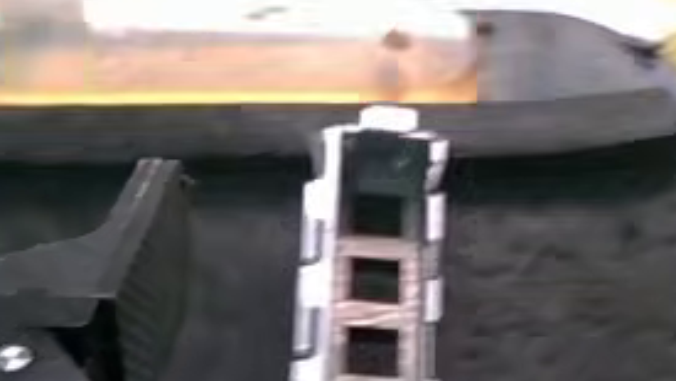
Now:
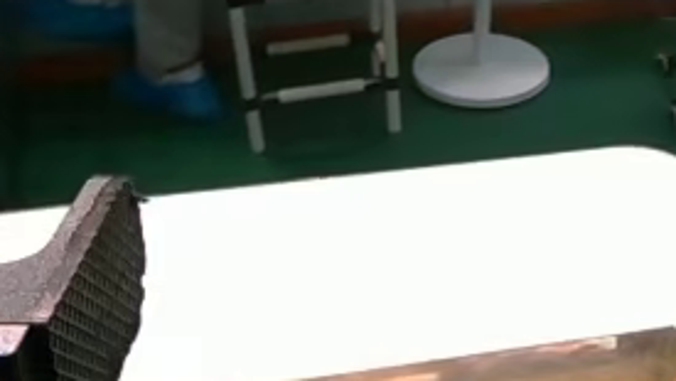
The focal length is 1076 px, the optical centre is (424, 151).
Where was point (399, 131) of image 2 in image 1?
out of view
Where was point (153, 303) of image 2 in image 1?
out of view
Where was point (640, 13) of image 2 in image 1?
out of view
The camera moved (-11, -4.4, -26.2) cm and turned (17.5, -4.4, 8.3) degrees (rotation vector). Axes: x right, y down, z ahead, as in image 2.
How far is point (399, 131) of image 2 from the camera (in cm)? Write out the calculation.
Match in image 1: out of view, so can't triangulate
Depth: about 242.8 cm
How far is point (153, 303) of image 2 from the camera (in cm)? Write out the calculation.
Match in image 1: out of view, so can't triangulate
Depth: about 67.4 cm
